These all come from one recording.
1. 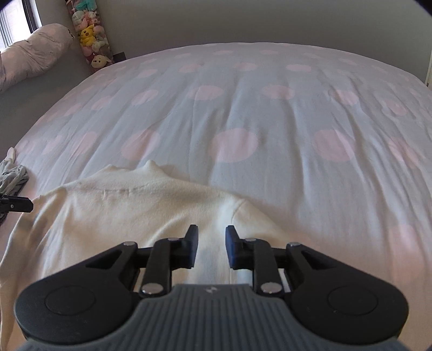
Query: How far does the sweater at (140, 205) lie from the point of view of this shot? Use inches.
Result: 9.0 inches
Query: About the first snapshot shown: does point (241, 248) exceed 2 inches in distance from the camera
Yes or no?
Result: yes
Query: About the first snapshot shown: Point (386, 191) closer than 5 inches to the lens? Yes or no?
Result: no
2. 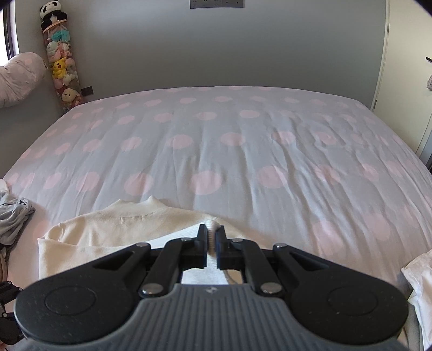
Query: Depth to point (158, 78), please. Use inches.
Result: 61.3 inches
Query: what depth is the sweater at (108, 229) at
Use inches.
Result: 13.4 inches
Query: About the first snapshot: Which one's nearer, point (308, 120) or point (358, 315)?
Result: point (358, 315)
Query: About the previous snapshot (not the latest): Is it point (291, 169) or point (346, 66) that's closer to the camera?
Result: point (291, 169)
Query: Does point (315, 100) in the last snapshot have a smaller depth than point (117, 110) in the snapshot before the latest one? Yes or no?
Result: no
